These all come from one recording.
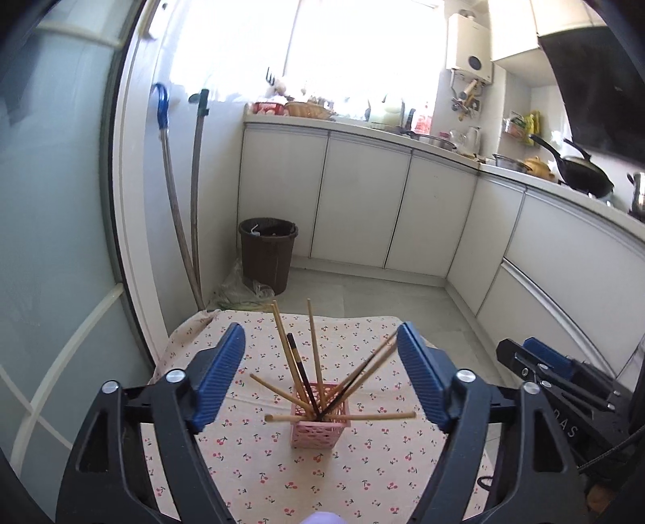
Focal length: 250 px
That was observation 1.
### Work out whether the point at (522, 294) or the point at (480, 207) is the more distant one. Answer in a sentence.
Between the point at (522, 294) and the point at (480, 207), the one lying at greater depth is the point at (480, 207).

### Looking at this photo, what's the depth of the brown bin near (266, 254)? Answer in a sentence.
The brown bin near (266, 254) sits 99.3 cm from the camera.

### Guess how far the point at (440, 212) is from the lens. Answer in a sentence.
Along the camera's viewing axis, the point at (440, 212) is 118.6 cm out.

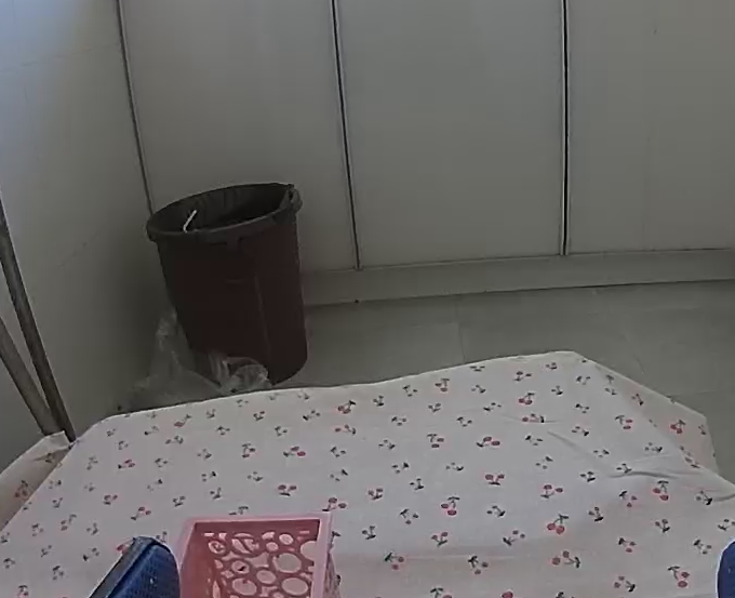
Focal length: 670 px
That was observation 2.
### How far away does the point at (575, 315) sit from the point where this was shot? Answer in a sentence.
From the viewpoint of this photo, the point at (575, 315) is 124.9 cm away.

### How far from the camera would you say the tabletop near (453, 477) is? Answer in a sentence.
Measured from the camera, the tabletop near (453, 477) is 47.0 cm away.

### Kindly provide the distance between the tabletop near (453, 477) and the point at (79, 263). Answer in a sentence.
The point at (79, 263) lies at a distance from the tabletop near (453, 477) of about 76.3 cm.

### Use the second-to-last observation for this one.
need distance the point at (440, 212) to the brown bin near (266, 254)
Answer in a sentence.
The 3D distance between the point at (440, 212) and the brown bin near (266, 254) comes to 89.5 cm.

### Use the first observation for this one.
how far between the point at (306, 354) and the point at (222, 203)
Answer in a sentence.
The point at (306, 354) and the point at (222, 203) sit about 77.8 cm from each other.

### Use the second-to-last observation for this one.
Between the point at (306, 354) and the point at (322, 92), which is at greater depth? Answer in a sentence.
Given the point at (306, 354) and the point at (322, 92), the farther one from the lens is the point at (322, 92).

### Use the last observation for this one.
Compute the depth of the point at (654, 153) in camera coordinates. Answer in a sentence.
The depth of the point at (654, 153) is 118.1 cm.

